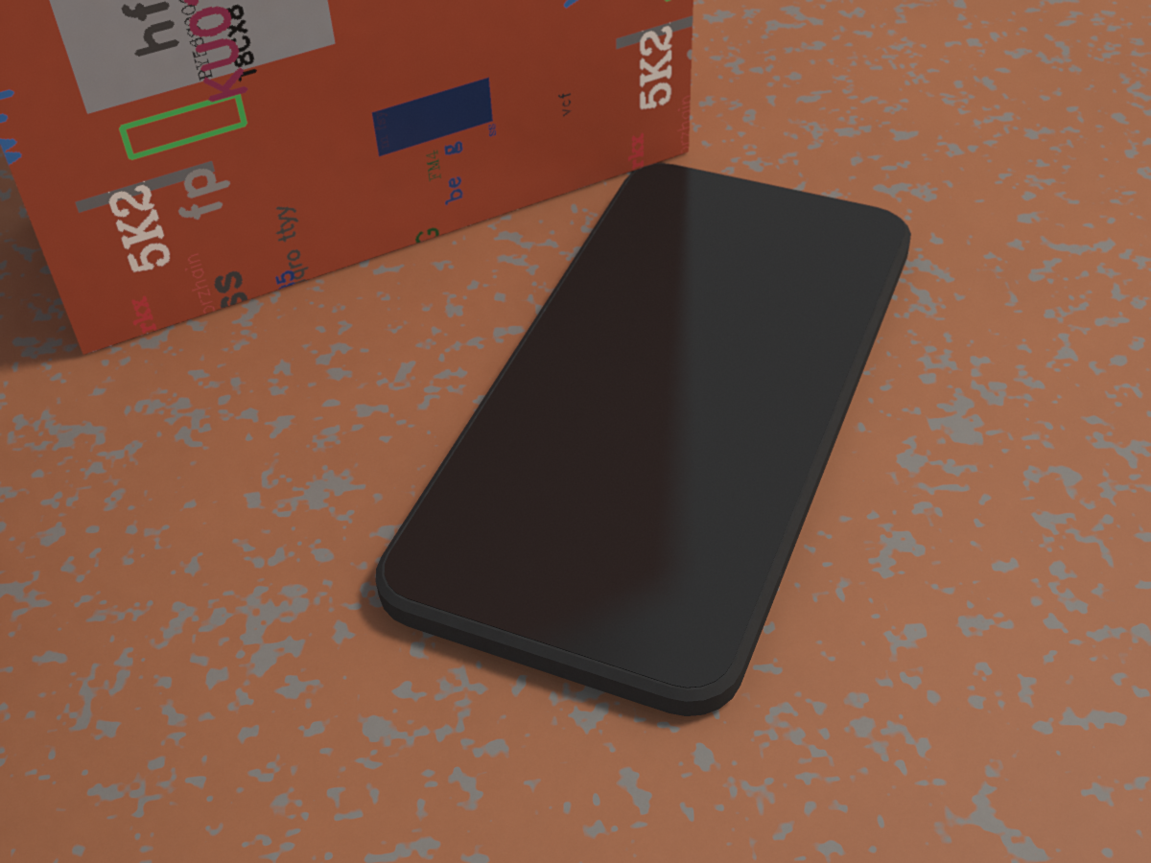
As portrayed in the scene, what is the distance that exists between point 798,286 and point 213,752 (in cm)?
17.2

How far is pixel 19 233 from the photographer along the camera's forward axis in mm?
373

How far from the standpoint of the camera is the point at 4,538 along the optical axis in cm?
29.8

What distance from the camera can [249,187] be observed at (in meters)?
0.329

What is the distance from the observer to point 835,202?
35.7cm

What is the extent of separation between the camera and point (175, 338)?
13.44 inches

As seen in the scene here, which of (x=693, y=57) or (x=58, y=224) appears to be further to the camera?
(x=693, y=57)

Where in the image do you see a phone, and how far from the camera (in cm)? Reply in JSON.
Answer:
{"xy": [654, 440], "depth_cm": 30.1}

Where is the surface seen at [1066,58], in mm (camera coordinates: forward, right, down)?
(416, 148, -112)

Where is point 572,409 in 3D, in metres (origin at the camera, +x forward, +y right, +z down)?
(0.308, -0.001, -0.005)

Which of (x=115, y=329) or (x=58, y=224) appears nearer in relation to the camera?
(x=58, y=224)

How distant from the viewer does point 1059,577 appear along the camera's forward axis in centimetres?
28.1

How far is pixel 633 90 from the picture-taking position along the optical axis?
1.196 ft

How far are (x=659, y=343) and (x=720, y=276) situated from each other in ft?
0.094

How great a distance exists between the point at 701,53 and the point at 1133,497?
0.201 m

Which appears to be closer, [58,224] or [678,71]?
[58,224]

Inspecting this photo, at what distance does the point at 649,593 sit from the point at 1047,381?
0.379 ft

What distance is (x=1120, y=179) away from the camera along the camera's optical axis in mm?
374
